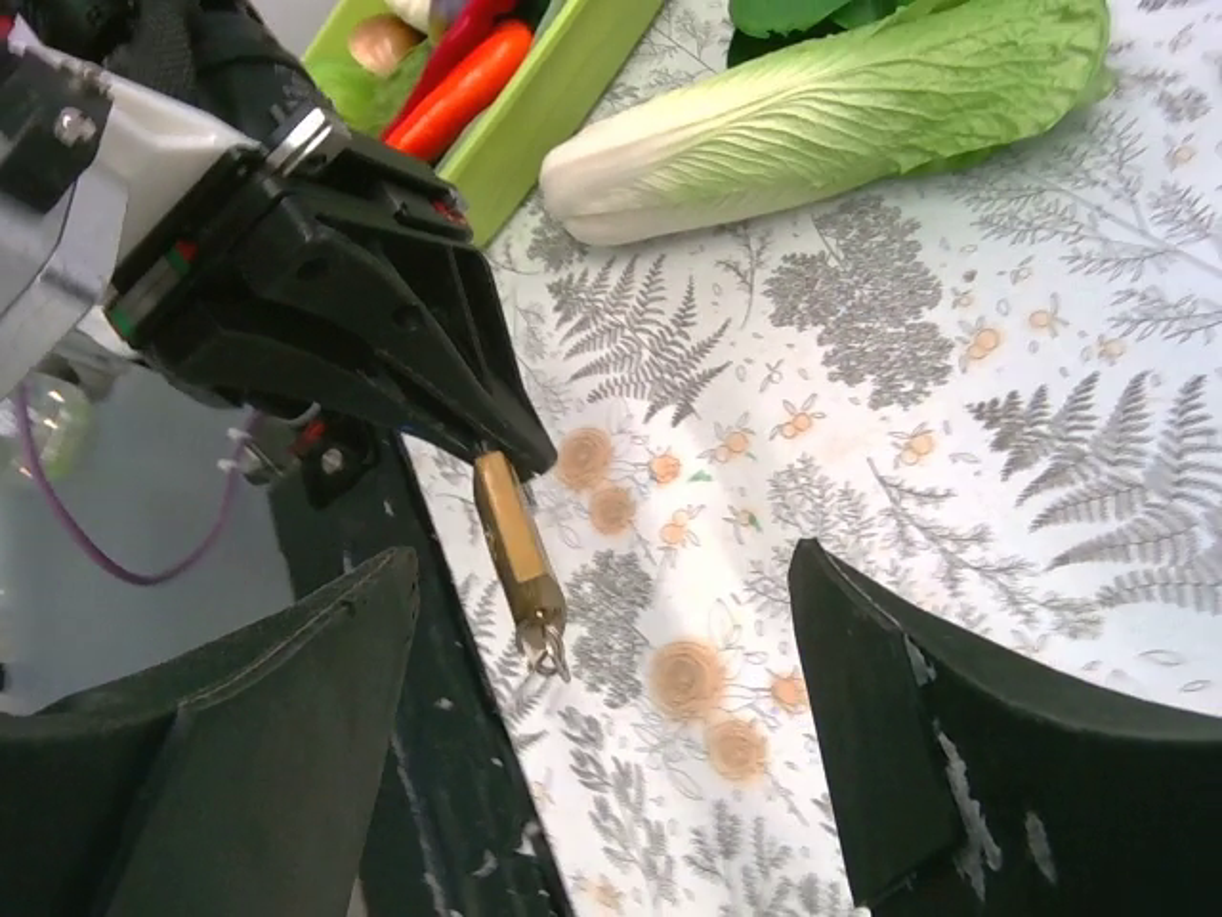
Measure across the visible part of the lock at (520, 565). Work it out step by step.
Physical span: about 1.5 cm
Endpoints: (497, 574), (546, 557)
Span in the image = sqrt((546 - 497)^2 + (574 - 557)^2) = 52 px
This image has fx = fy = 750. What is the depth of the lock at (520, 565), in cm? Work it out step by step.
Distance = focal length * physical span / span in the image = 750 * 1.5 / 52 = 21.6 cm
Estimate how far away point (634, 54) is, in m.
0.548
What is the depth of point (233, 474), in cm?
63.6
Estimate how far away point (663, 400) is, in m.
0.441
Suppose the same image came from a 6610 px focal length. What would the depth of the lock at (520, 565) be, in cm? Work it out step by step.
Distance = focal length * physical span / span in the image = 6610 * 1.5 / 52 = 190.7 cm
